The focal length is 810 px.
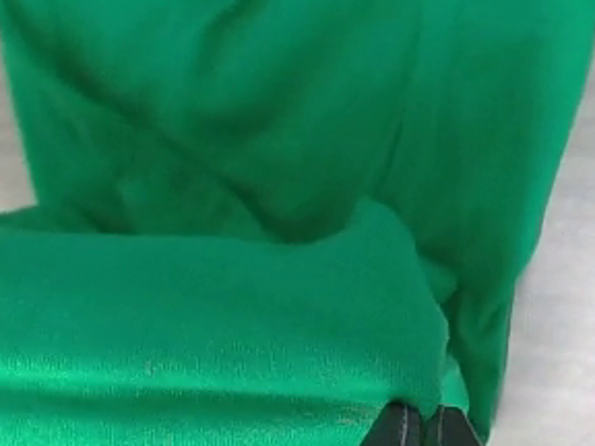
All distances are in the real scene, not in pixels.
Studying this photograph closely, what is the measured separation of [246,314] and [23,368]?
0.149ft

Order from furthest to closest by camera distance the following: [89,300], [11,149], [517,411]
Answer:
[11,149] > [517,411] > [89,300]

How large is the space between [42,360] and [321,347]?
5.7 centimetres

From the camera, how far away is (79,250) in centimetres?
19.6

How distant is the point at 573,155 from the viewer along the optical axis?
9.98 inches

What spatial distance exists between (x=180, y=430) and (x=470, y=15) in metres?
0.15

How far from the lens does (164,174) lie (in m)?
0.31

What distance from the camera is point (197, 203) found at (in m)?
0.31

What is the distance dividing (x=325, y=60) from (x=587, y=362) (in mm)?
138

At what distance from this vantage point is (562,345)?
0.911ft

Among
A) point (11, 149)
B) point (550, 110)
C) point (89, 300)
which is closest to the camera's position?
point (89, 300)

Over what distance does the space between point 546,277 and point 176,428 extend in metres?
0.15

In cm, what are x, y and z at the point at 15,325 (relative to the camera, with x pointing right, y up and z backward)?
(-5.7, -2.1, -17.5)

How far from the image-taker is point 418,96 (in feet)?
0.85

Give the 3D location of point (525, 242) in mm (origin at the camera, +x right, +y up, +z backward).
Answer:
(76, -6, -264)

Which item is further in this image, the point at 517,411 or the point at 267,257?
the point at 517,411

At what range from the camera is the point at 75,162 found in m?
0.33

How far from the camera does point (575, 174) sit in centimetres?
25.5

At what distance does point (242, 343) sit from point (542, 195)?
13.7 centimetres

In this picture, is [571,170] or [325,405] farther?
[571,170]

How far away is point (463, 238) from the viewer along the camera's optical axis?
10.62 inches

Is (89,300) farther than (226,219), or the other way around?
(226,219)

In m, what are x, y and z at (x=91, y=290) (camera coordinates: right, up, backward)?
(-0.043, -0.015, -0.181)
